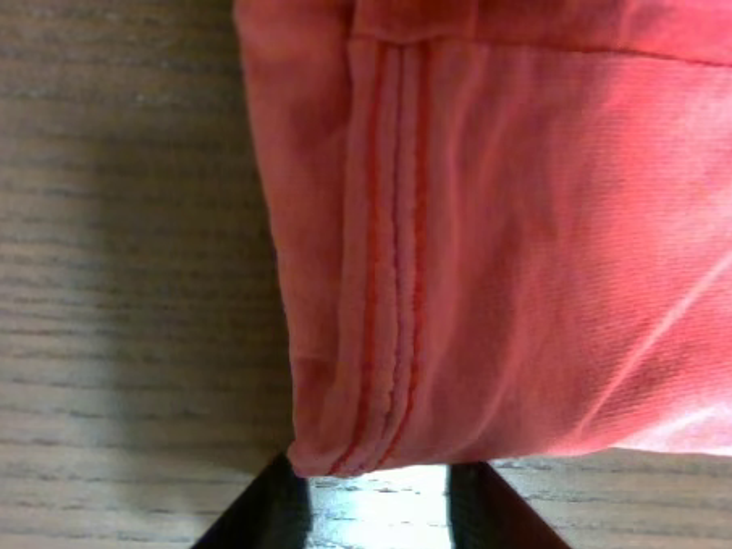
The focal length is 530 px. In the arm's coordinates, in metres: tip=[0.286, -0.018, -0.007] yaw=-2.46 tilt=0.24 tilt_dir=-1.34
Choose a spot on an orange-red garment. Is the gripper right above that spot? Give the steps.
Orange-red garment: at (577, 178)
Spot straight below the gripper: (369, 459)
Offset right in the picture ≈ 0.031 m
Offset up in the picture ≈ 0.054 m
Picture right, in the arm's axes = (cos(yaw), sin(yaw)) = (cos(-2.46), sin(-2.46)) = (-0.777, -0.630)
Picture up, in the arm's axes = (-sin(yaw), cos(yaw)) = (0.630, -0.777)
Move = offset right × picture right + offset up × picture up = 0.031 × (-0.777, -0.630) + 0.054 × (0.630, -0.777) = (0.010, -0.061) m
Target = tip + move = (0.286, -0.018) + (0.010, -0.061) = (0.296, -0.079) m
Distance to move = √(0.010² + (-0.061)²) = 0.062 m
Lined up (within 0.02 m)? 0.062 ≥ 0.02, so no
